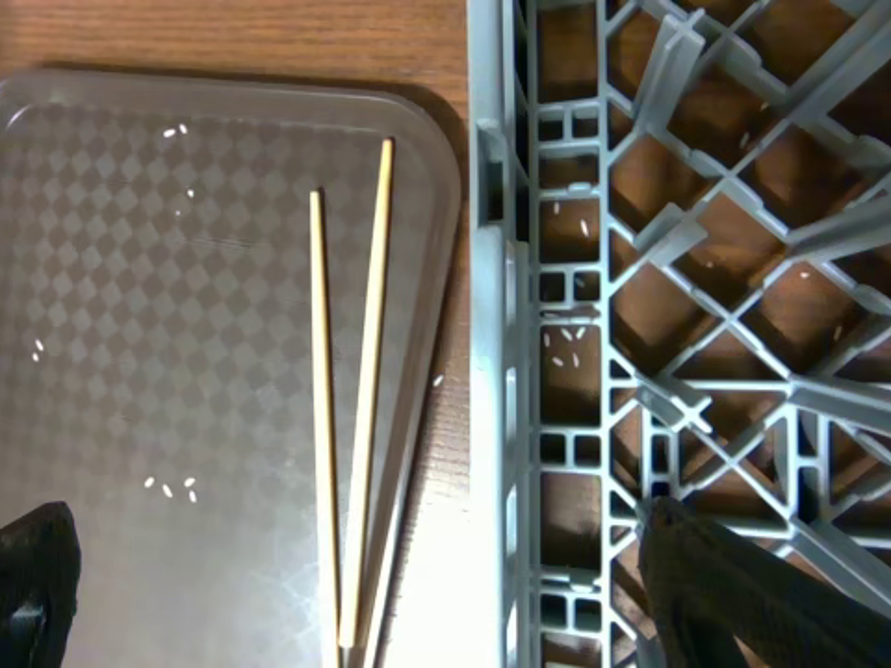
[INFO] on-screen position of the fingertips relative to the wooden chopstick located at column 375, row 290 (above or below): Below
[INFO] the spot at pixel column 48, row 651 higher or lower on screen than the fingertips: Lower
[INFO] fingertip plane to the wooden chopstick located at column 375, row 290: 193 mm
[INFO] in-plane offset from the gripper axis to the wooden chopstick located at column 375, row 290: Right 4 mm, down 29 mm
